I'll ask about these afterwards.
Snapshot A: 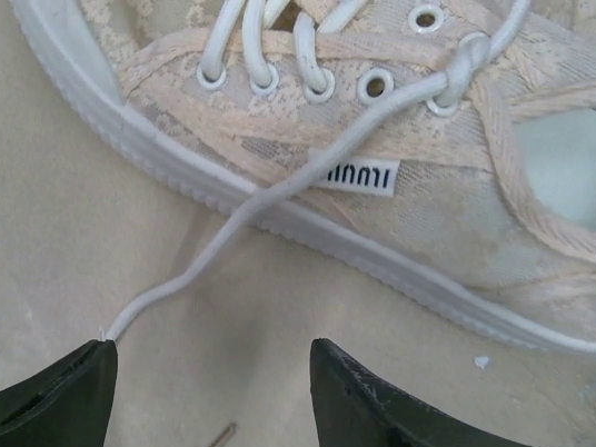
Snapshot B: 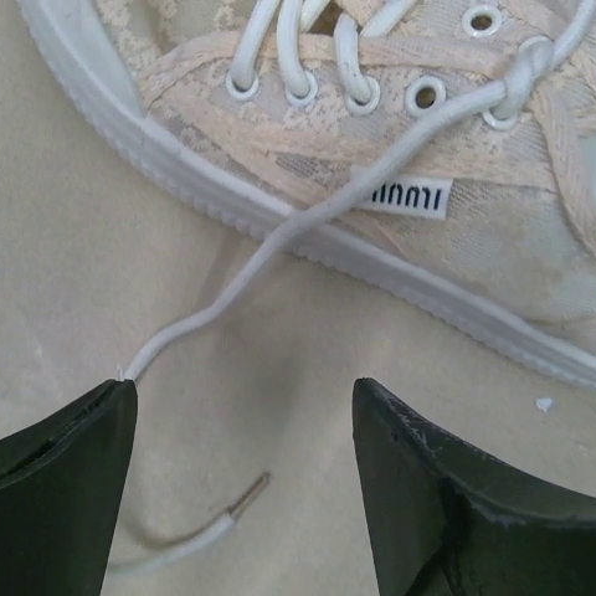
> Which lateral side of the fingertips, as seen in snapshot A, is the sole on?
left
